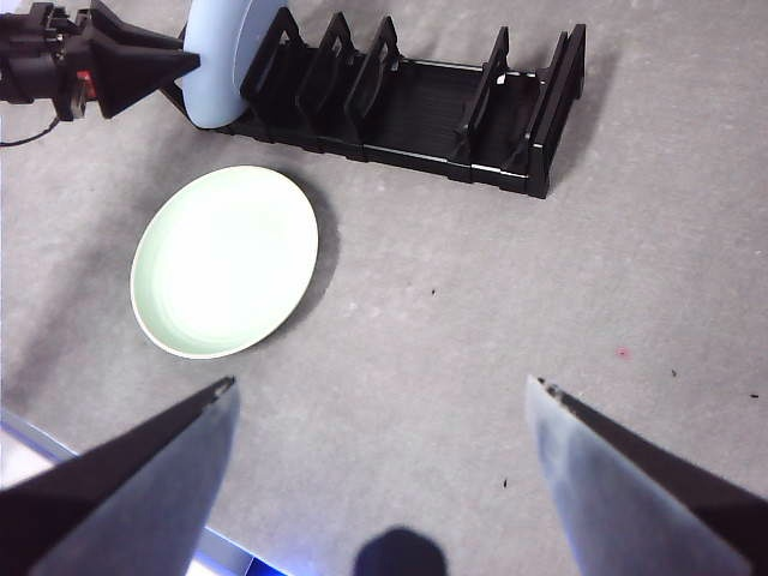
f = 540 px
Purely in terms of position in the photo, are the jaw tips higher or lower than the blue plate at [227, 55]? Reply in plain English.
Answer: In the photo, the jaw tips appear lower than the blue plate at [227, 55].
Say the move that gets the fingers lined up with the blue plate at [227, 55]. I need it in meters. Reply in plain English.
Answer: Needs 0.143 m left and 0.088 m up to point at the blue plate.
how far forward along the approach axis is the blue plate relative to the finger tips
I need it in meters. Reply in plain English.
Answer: Still 0.397 m.
